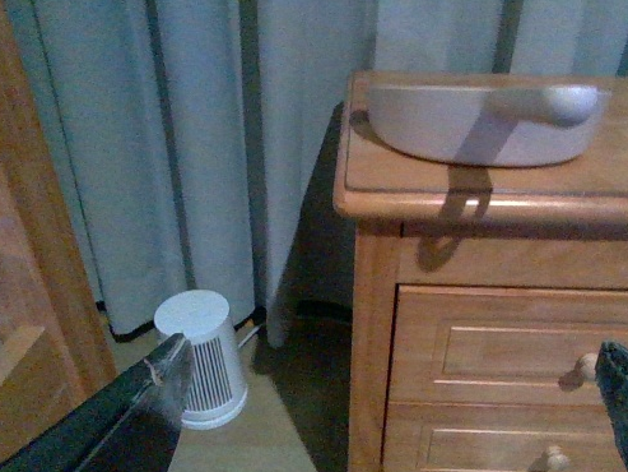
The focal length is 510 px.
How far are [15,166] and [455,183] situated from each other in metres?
0.32

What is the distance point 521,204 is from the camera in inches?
14.94

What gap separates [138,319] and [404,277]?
2.225 ft

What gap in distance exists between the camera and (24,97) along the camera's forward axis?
0.38 metres

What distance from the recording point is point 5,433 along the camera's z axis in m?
0.34

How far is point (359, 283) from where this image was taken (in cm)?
44.2

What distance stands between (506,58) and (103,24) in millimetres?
558

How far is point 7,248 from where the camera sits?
0.38 metres

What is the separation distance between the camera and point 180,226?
2.996 feet

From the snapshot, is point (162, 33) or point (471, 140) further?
point (162, 33)

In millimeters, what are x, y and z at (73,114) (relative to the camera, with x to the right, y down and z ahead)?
(-350, -177, 765)

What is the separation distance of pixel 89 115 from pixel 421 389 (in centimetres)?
60.7

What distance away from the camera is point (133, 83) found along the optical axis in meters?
0.79

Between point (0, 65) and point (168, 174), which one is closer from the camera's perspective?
point (0, 65)

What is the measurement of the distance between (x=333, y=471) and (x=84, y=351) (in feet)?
1.35

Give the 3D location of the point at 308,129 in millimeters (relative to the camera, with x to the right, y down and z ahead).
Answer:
(-7, -161, 777)

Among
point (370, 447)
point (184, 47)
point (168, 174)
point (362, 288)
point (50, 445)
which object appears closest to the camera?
point (50, 445)

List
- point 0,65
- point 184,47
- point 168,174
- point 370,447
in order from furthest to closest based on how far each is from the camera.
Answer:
point 168,174 > point 184,47 > point 370,447 > point 0,65

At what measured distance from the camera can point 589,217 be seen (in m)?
0.37

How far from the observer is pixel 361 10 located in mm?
692

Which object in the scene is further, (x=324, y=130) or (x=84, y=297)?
(x=324, y=130)

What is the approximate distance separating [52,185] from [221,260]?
470 millimetres

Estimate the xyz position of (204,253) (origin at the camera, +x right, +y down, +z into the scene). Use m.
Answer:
(-0.183, 0.029, 0.870)
